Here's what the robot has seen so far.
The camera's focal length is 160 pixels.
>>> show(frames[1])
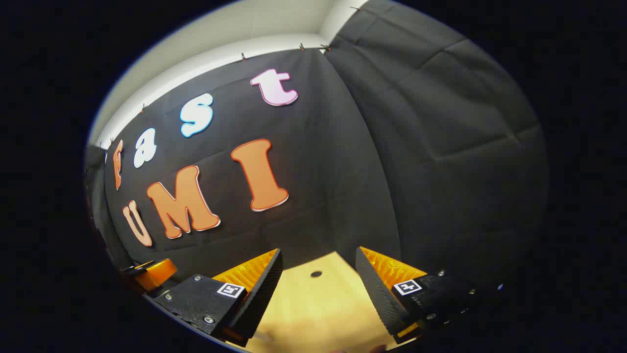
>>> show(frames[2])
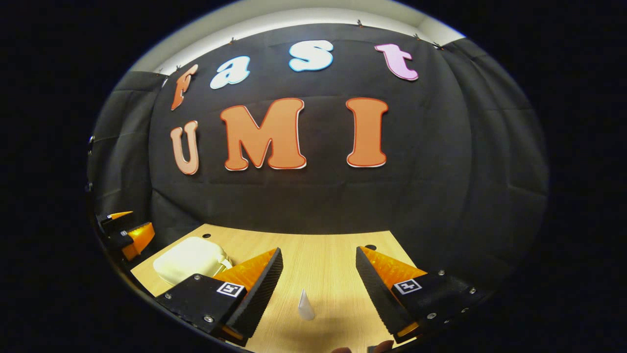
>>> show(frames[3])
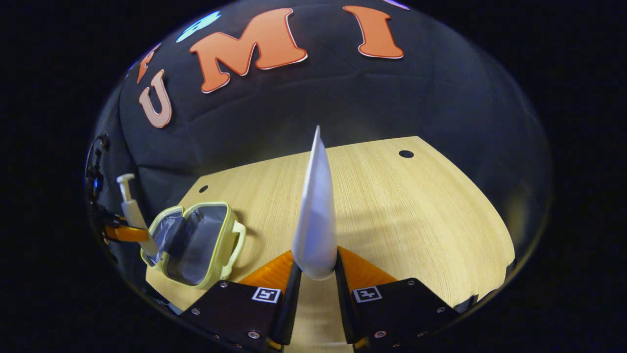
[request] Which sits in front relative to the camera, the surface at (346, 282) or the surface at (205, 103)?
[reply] the surface at (346, 282)
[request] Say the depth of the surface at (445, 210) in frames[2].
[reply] 47.7 cm
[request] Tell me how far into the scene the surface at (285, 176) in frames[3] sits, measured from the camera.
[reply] 51.9 cm
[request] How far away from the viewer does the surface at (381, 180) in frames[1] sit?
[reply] 52.5 cm
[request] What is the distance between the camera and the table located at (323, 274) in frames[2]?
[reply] 43.9 cm
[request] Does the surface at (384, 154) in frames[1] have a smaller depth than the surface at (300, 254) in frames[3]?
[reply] no
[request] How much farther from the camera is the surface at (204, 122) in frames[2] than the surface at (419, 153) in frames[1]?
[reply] 14.4 cm
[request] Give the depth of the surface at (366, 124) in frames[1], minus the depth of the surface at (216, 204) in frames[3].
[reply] 16.8 cm
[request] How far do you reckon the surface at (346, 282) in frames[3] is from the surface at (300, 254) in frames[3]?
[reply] 3.8 cm
